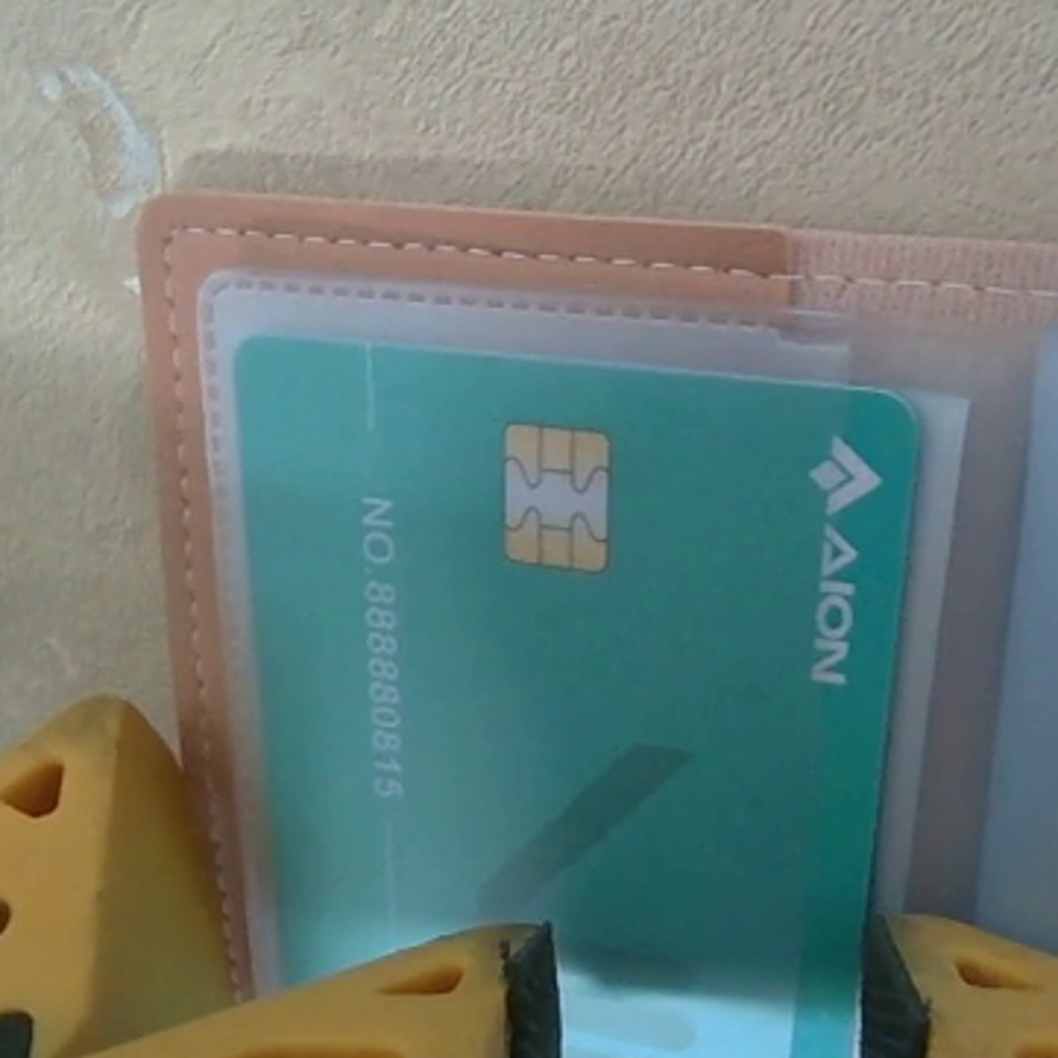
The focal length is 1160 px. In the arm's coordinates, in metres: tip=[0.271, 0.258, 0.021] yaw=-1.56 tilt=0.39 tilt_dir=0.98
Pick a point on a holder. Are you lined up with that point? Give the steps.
Holder: at (479, 256)
Where the gripper would land: (730, 942)
Offset right in the image ≈ -0.022 m
Offset up in the image ≈ 0.056 m
Image right, in the arm's axes = (cos(yaw), sin(yaw)) = (cos(-1.56), sin(-1.56)) = (0.011, -1.000)
Image up, in the arm's axes = (-sin(yaw), cos(yaw)) = (1.000, 0.011)
Move = offset right × image right + offset up × image up = -0.022 × (0.011, -1.000) + 0.056 × (1.000, 0.011) = (0.056, 0.023) m
New position = tip + move = (0.271, 0.258) + (0.056, 0.023) = (0.327, 0.281) m
Distance to move = √(0.056² + 0.023²) = 0.061 m
Lined up (within 0.02 m)? 0.061 ≥ 0.02, so no
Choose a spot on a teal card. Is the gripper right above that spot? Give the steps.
Teal card: at (655, 622)
Where the gripper would land: (730, 942)
Offset right in the image ≈ -0.006 m
Offset up in the image ≈ 0.028 m
Image right, in the arm's axes = (cos(yaw), sin(yaw)) = (cos(-1.56), sin(-1.56)) = (0.011, -1.000)
Image up, in the arm's axes = (-sin(yaw), cos(yaw)) = (1.000, 0.011)
Move = offset right × image right + offset up × image up = -0.006 × (0.011, -1.000) + 0.028 × (1.000, 0.011) = (0.028, 0.006) m
New position = tip + move = (0.271, 0.258) + (0.028, 0.006) = (0.299, 0.264) m
Distance to move = √(0.028² + 0.006²) = 0.029 m
Lined up (within 0.02 m)? 0.029 ≥ 0.02, so no
